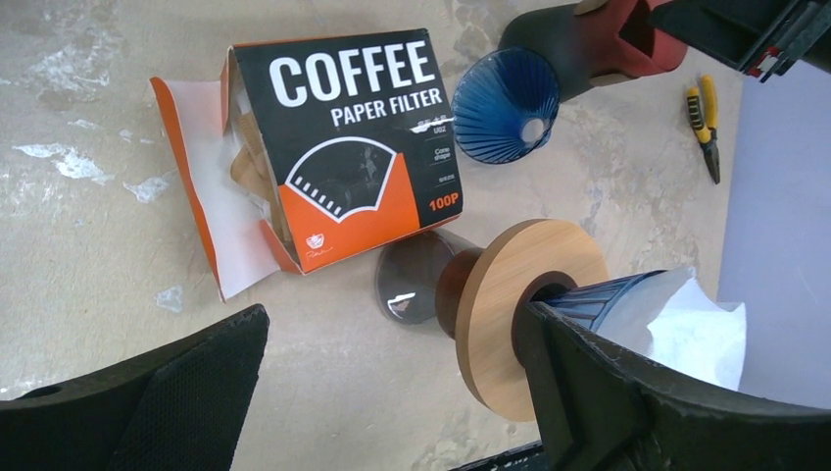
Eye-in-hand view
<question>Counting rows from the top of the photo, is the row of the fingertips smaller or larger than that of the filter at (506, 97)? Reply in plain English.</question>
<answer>The row number is larger for the fingertips.</answer>
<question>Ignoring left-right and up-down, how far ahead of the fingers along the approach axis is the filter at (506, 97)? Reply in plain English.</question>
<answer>Around 25.0 centimeters to go.</answer>
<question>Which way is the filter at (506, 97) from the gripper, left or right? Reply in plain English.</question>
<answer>Right!</answer>
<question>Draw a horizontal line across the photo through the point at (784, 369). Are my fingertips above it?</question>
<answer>Yes.</answer>
